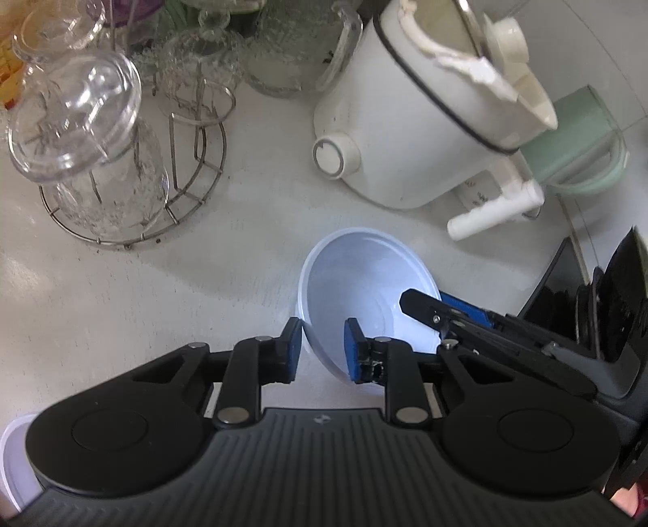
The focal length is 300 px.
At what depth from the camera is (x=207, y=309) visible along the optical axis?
0.20m

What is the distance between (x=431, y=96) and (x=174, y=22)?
0.590ft

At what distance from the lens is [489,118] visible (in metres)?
0.17

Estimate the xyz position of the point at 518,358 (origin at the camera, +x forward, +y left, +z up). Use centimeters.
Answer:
(11.4, -9.2, -4.9)

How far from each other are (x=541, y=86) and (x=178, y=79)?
0.32 meters

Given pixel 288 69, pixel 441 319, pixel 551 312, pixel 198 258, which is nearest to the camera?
pixel 441 319

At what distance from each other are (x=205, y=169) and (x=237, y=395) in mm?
210

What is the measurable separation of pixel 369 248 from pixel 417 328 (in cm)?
7.1

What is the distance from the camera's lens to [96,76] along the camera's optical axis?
0.08 meters

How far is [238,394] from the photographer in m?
0.07

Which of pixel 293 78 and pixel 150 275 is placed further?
pixel 293 78

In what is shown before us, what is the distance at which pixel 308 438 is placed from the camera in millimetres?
53

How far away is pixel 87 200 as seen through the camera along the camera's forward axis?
0.12m

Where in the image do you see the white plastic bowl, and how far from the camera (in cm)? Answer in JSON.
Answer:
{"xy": [365, 276], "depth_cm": 22.1}

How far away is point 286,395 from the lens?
0.687 feet

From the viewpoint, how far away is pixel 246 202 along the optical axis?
242 mm

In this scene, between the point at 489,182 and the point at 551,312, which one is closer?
the point at 489,182

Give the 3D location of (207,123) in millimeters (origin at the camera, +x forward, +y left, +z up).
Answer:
(237, 102, 116)
